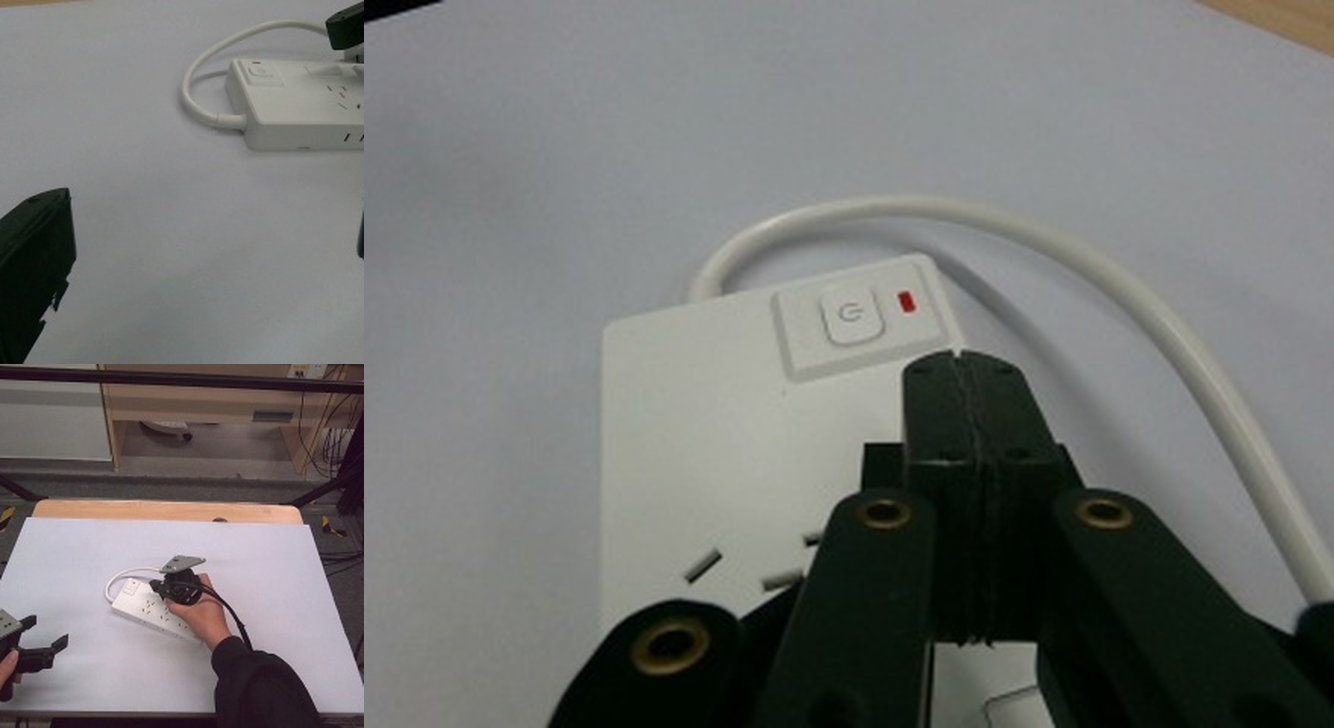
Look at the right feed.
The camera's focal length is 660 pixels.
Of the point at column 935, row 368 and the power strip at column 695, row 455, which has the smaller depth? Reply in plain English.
From the camera's viewpoint, the closer of the point at column 935, row 368 and the power strip at column 695, row 455 is the point at column 935, row 368.

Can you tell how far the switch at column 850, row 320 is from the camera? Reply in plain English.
Along the camera's viewing axis, the switch at column 850, row 320 is 6.1 inches out.

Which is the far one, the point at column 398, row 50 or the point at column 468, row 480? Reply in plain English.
Comparing how far the point at column 398, row 50 and the point at column 468, row 480 are from the camera, the farther is the point at column 398, row 50.

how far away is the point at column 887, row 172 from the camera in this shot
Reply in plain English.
Along the camera's viewing axis, the point at column 887, row 172 is 9.0 inches out.

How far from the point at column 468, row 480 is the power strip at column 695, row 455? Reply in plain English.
The point at column 468, row 480 lies at a distance from the power strip at column 695, row 455 of about 2.8 inches.

